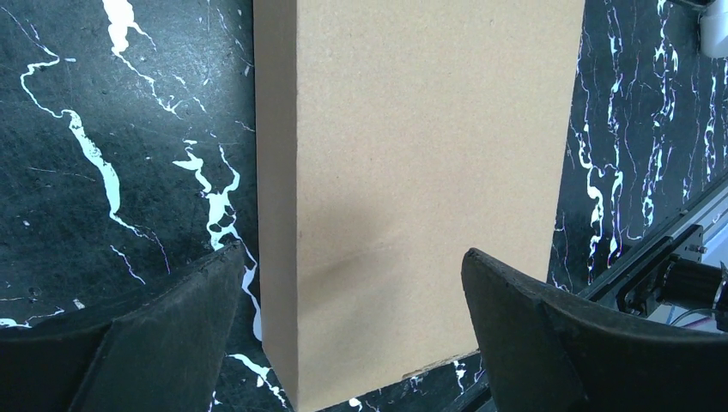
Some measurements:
Relative to the spot at (x=539, y=180), the spot at (x=611, y=45) is further back by 12.6 cm.
From the viewpoint of this photo, the spot at (x=75, y=312) is 7.9 cm away.
The picture puts the spot at (x=67, y=116) at a depth of 15.9 cm.
